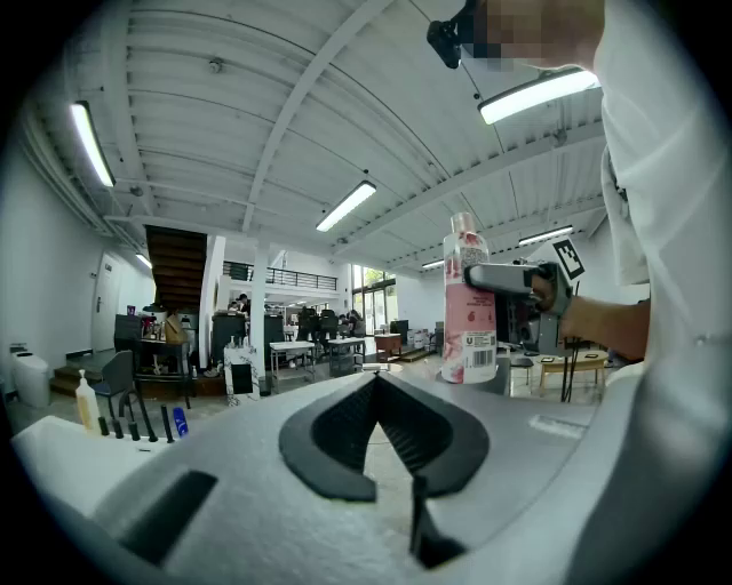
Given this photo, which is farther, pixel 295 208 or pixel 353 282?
pixel 353 282

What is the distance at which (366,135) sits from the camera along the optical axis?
1.353 meters

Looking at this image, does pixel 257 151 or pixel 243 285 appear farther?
pixel 243 285

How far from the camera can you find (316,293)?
6056mm

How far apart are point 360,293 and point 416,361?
3.047 metres

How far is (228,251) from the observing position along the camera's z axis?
6086 millimetres

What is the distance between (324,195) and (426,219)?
1802 millimetres

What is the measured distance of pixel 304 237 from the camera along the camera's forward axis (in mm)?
3424

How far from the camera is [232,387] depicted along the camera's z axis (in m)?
1.804

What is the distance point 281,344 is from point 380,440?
7.399 ft

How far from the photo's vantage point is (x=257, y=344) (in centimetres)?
249.7

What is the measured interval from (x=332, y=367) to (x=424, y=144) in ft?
13.410

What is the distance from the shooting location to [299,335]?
10.480ft

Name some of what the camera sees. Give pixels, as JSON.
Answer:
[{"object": "bottle", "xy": [468, 303]}]

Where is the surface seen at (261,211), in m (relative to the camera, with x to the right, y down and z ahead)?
(-1.755, -1.281, 2.418)

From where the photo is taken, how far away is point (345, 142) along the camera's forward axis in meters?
1.422

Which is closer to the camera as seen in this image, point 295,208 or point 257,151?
point 257,151

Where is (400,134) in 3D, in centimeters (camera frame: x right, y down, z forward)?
(31.8, -153.4, 133.5)
